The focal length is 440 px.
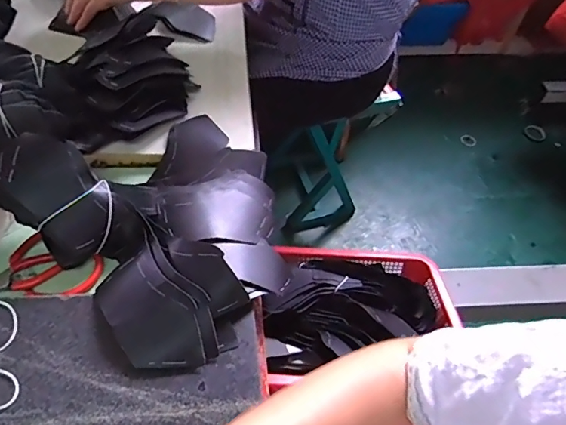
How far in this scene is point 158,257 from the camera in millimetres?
450

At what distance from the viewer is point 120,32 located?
643 millimetres

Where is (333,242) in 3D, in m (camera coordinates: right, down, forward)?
(0.173, 0.107, 1.562)

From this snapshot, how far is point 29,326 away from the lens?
42.2 cm

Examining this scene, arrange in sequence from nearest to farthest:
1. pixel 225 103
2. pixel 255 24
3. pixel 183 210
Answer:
pixel 183 210
pixel 225 103
pixel 255 24

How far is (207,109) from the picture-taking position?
663 mm

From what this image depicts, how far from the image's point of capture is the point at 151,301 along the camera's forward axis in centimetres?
42.7

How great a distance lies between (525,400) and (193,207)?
377 millimetres

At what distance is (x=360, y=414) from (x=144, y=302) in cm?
23.5

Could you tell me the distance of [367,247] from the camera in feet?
5.07

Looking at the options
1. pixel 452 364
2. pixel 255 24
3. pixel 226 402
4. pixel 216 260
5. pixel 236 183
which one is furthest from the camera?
pixel 255 24

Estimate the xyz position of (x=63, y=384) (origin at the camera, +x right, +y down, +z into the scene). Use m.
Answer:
(-0.204, 0.160, 0.392)

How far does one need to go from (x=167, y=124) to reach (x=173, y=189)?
13.6 cm

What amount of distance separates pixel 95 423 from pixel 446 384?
29.6cm

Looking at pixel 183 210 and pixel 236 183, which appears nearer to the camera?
pixel 183 210

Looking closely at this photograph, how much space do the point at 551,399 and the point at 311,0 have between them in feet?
2.85

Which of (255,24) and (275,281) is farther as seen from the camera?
(255,24)

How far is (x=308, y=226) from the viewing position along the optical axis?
1.54m

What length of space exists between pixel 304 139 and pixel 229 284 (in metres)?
1.19

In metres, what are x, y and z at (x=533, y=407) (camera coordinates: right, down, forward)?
(0.122, 0.096, 0.222)

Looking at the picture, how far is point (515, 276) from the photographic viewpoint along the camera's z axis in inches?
44.27

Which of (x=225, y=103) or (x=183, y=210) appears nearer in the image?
(x=183, y=210)

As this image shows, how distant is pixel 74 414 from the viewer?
1.240 feet
